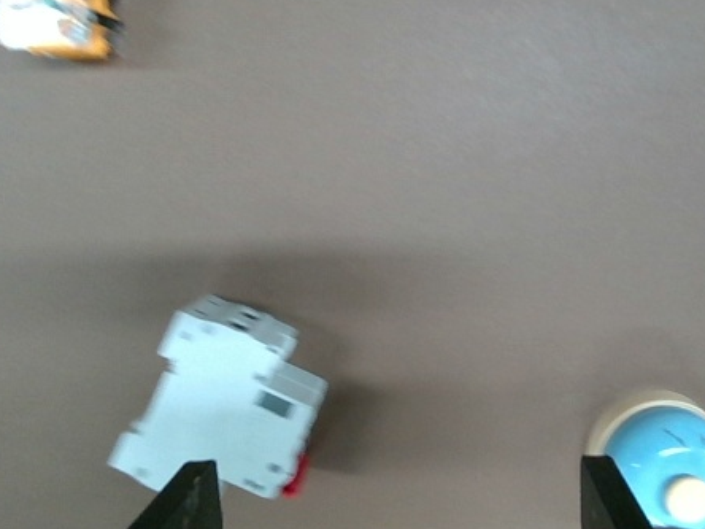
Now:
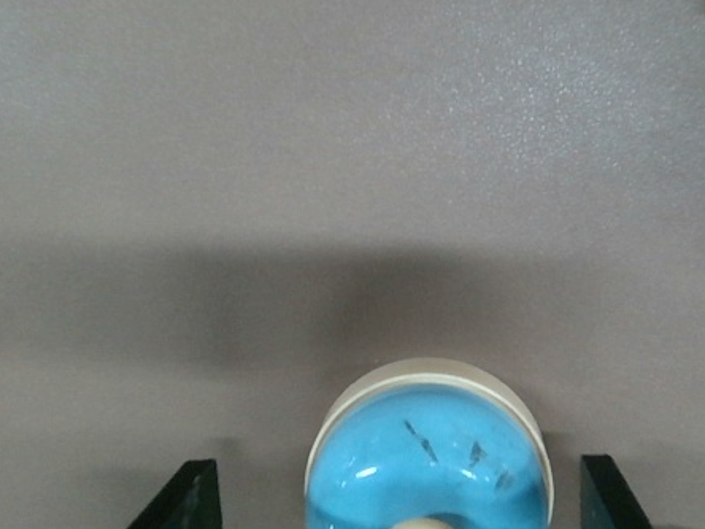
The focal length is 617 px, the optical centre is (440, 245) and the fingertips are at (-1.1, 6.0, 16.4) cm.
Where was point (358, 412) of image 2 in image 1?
[631, 425]
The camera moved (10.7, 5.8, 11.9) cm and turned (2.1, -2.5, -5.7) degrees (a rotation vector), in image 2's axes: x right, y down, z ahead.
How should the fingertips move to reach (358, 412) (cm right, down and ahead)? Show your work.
Same point in image 1: (631, 425)
Lens distortion: small
Without the rotation = (631, 425) rotated by (-2.1, 2.5, 5.7) degrees = (643, 473)
Parallax in x = 643 - 358 = 285 px
Pixels from centre = 643 - 440 = 203 px
Depth = (focal length * move right - pixels from centre * move ahead) / parallax = (617 * 10.7 - 203 * 11.9) / 285 = (6601.9 - 2415.7) / 285 = 4186.2 / 285 = 14.7 cm
Right of the camera = (x - centre x) * depth / focal length = (358 - 440) * 14.7 / 617 = -2.0 cm
Down from the camera = (y - centre y) * depth / focal length = (412 - 245) * 14.7 / 617 = 4.0 cm
From the fingertips = (right, down, depth) - fingertips = (-2.0, 4.0, 14.7) - (-1.1, 6.0, 16.4) = (-0.9, -2.0, -1.7) cm
If I closed now, would that point be between the fingertips? no
